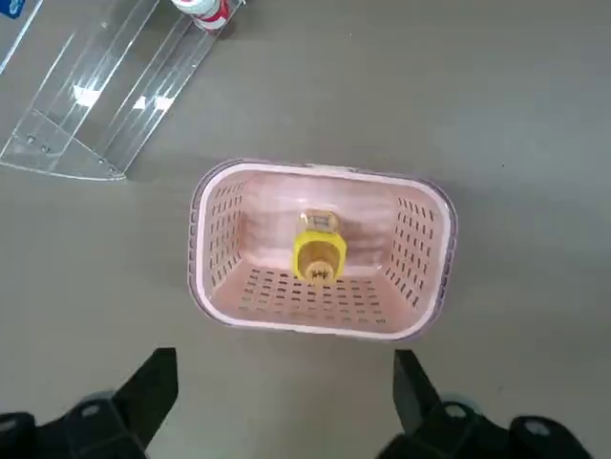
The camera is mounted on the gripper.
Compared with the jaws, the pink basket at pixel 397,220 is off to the right.
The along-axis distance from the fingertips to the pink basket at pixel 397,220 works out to 41 cm.
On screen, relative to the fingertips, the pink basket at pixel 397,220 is higher.
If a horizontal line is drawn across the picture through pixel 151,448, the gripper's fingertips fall above it.
